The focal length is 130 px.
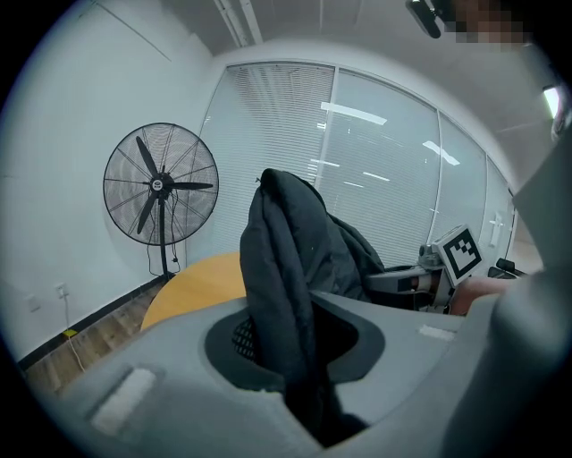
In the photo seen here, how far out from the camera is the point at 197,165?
737mm

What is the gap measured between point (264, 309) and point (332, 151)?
3.414 feet

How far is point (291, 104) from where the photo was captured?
83.0 cm

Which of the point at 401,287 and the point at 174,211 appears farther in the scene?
the point at 174,211

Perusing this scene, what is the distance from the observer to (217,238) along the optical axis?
1067mm

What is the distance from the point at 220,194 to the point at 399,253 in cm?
154.4

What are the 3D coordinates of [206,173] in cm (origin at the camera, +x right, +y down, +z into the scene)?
(-54.2, -35.5, 78.5)

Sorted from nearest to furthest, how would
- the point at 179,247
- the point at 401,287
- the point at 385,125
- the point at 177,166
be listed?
1. the point at 401,287
2. the point at 177,166
3. the point at 385,125
4. the point at 179,247

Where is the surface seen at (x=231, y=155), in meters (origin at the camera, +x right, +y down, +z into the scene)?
(-0.444, -0.568, 0.944)

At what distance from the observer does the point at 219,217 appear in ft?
3.397

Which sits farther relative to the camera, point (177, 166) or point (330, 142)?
point (330, 142)

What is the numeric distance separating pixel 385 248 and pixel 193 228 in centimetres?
143.7

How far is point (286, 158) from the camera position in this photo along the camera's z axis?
911 mm

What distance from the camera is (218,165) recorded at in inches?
38.01

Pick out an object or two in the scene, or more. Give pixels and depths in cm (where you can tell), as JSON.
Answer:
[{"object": "standing fan", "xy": [162, 189]}, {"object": "backpack", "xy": [286, 287], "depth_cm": 9.3}]

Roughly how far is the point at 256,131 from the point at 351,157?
744mm

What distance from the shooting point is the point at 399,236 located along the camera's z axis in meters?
0.903

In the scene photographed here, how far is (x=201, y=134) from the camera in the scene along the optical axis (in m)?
0.933
